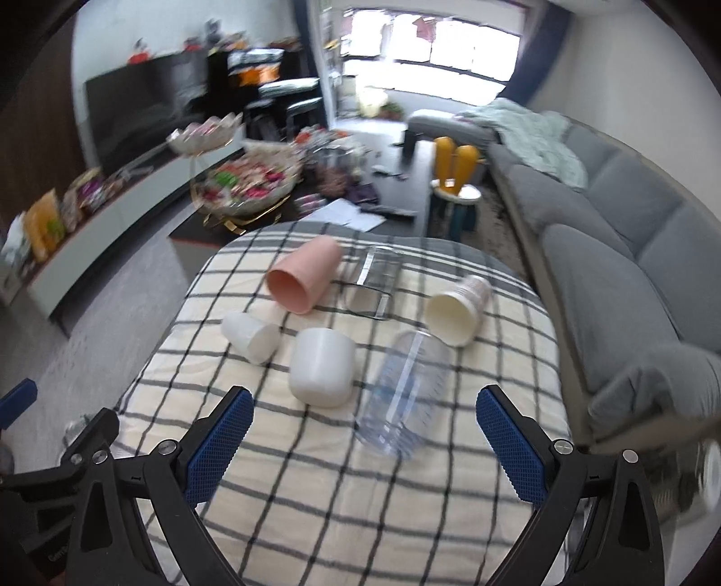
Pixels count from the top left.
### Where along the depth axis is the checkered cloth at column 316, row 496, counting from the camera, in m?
0.22

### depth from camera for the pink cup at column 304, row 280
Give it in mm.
327

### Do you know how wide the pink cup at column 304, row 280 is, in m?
0.07

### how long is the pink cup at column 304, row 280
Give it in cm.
12

